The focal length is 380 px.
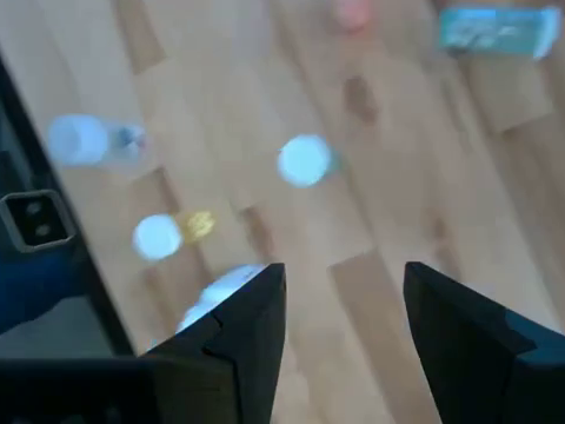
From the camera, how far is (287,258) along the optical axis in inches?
11.25

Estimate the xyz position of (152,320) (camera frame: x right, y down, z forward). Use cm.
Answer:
(-10.7, 9.1, 32.5)

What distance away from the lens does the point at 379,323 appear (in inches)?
10.75

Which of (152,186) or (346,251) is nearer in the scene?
(346,251)

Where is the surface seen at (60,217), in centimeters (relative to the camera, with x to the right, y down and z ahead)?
(-17.6, 0.4, 31.9)

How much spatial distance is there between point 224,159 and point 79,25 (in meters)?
0.157

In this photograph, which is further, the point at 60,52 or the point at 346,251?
the point at 60,52

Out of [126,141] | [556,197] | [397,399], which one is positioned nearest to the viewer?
[556,197]

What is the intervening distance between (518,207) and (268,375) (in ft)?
0.738

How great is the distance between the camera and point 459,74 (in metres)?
0.237

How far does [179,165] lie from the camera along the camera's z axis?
0.987 feet

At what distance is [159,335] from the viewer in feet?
1.068

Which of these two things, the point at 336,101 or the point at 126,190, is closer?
the point at 336,101

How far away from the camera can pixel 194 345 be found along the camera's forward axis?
2.47 inches

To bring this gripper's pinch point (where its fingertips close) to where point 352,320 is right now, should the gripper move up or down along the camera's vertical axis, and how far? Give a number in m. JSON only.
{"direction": "down", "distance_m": 0.062}

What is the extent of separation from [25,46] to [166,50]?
0.417ft

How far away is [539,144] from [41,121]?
377 millimetres

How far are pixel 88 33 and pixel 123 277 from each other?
0.639 ft

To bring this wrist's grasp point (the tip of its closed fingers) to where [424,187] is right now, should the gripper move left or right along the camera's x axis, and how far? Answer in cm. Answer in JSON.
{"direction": "right", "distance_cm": 7.7}

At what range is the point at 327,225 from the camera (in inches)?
10.79

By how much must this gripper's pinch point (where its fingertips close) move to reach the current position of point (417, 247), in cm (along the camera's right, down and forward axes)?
(7.4, 0.6, 15.1)

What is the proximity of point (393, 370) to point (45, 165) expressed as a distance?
1.066ft

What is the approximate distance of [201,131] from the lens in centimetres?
29.2

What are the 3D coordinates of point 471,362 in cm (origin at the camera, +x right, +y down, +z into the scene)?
(3.5, 2.8, 6.8)

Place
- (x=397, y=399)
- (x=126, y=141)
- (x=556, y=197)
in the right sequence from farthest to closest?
(x=126, y=141)
(x=397, y=399)
(x=556, y=197)

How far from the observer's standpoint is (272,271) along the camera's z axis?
99 millimetres

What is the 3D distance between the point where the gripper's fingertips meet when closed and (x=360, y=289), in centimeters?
17.4
